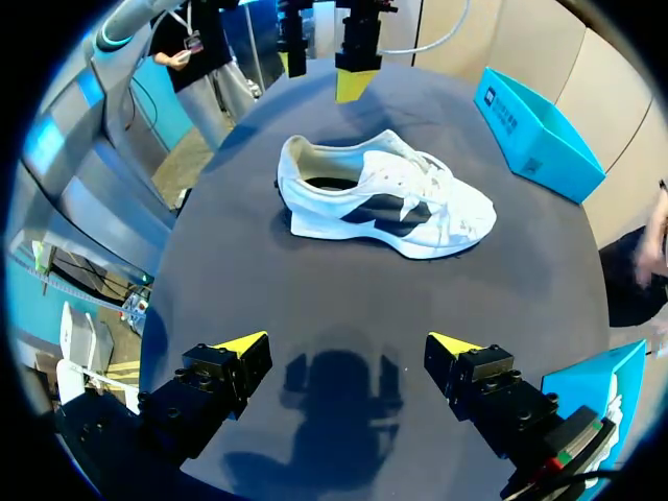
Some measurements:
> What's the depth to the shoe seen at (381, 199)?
It's about 0.215 metres away.
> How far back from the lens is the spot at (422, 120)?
About 0.409 metres.
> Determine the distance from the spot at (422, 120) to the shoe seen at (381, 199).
0.345 metres
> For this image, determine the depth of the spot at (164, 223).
Looks like 0.511 metres.
